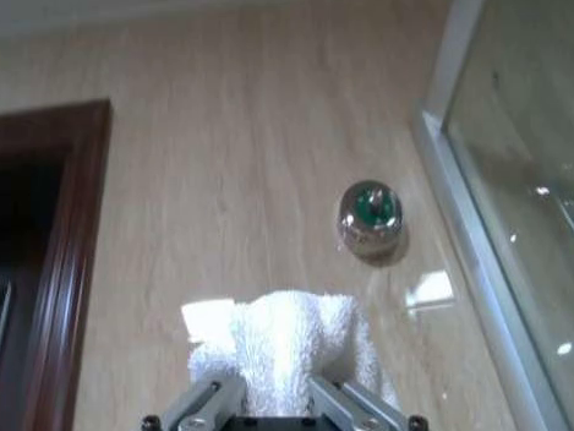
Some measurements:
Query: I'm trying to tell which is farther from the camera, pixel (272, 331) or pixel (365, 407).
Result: pixel (272, 331)
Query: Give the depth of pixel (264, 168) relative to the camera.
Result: 56.1 centimeters
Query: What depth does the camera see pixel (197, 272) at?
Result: 46.4 centimeters
